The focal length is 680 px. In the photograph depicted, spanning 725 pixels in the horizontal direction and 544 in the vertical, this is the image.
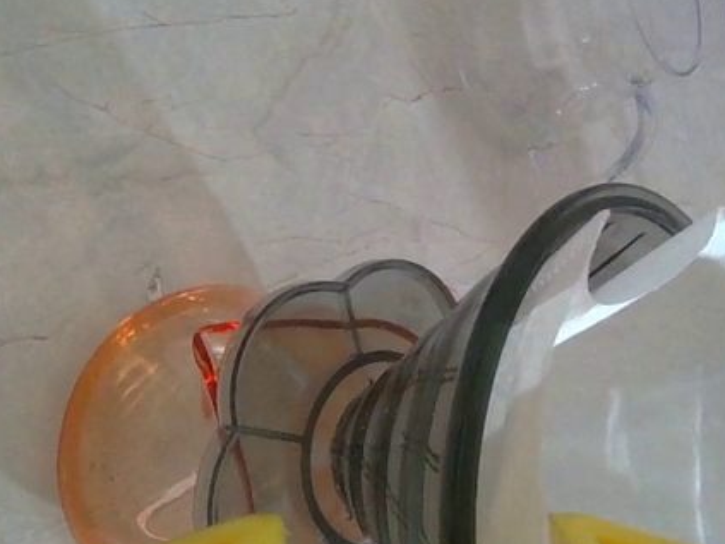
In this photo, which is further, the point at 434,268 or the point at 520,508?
the point at 434,268

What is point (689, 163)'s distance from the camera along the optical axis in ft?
1.702

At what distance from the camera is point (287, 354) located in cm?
15.2

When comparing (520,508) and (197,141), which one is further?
(197,141)

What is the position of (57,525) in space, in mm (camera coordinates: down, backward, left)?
(75, -202, 90)

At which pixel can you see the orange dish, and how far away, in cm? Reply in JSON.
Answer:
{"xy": [127, 429], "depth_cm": 21.7}

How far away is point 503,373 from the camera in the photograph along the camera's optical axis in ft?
0.282

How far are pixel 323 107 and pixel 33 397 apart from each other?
0.156 metres

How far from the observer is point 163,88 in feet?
0.787

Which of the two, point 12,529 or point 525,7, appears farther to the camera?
point 525,7

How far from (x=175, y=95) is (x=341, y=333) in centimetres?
12.6

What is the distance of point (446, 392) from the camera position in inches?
3.60

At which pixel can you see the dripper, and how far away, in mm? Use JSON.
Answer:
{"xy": [415, 395], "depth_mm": 106}

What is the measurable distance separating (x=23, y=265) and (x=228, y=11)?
0.122 m

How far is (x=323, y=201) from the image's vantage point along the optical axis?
0.916 ft

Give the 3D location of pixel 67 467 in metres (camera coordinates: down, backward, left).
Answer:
(0.059, -0.205, 0.088)

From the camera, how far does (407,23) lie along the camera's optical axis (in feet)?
1.059

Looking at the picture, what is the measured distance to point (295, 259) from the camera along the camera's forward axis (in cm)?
26.8

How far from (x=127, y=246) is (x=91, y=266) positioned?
0.014m

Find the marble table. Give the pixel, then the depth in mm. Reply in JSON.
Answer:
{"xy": [41, 138], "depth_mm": 212}
